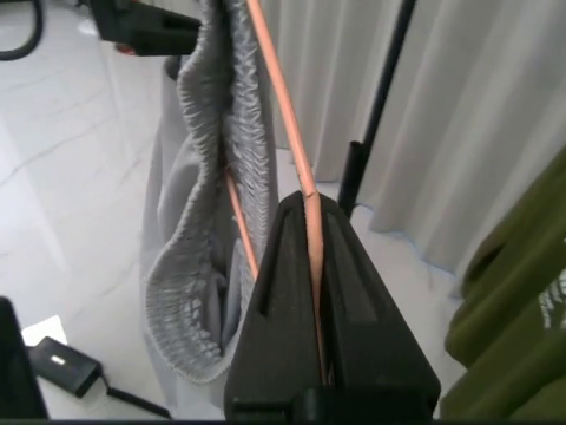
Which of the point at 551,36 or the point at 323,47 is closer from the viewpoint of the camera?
the point at 551,36

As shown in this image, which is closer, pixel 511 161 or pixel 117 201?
pixel 511 161

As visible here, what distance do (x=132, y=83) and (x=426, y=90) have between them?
1869mm

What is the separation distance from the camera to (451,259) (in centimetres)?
140.6

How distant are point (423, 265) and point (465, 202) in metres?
0.336

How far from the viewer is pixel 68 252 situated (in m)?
1.358

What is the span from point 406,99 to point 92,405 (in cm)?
133.8

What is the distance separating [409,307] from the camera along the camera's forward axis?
4.373 ft

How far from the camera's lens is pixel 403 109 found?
1.323m

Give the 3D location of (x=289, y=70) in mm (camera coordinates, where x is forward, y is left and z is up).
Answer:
(1629, -25, 612)

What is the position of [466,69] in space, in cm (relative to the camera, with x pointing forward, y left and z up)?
(110.4, -53.1, 41.6)

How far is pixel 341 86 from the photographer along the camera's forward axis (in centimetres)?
146.3

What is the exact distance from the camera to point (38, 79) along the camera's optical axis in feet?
7.449

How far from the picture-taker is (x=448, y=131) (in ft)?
4.106

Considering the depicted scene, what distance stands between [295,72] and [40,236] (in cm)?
120.7

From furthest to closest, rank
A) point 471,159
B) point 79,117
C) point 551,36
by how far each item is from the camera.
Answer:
point 79,117
point 471,159
point 551,36

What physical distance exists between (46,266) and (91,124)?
3.135 feet

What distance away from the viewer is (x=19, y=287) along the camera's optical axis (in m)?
1.230

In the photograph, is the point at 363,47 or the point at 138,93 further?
the point at 138,93

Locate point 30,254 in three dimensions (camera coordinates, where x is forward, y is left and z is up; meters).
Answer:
(1.327, 0.910, -0.150)

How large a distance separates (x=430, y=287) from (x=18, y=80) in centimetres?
255.2

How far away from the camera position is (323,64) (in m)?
1.500

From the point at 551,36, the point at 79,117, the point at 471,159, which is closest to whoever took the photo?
the point at 551,36
